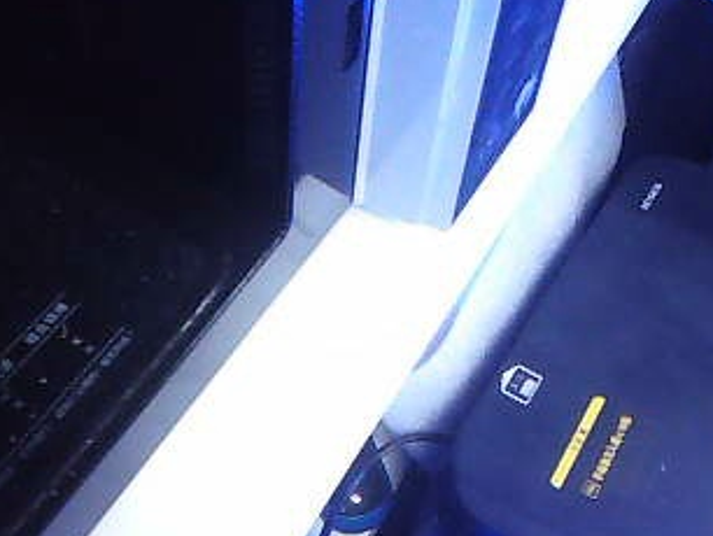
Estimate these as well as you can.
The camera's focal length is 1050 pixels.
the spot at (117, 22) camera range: 29.9 centimeters.
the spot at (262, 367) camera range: 35.0 centimeters.
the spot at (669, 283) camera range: 70.2 centimeters.
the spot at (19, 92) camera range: 34.9 centimeters.
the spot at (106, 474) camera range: 30.0 centimeters.
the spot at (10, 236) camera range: 33.0 centimeters.
